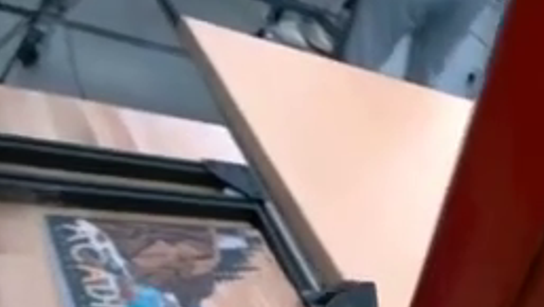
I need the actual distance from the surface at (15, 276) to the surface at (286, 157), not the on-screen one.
452 millimetres

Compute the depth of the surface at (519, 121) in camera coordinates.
60 millimetres

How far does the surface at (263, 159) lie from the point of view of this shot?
937 millimetres

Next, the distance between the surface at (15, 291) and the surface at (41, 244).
62 millimetres

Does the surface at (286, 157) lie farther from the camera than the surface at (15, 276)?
Yes

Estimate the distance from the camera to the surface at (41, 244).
615 millimetres

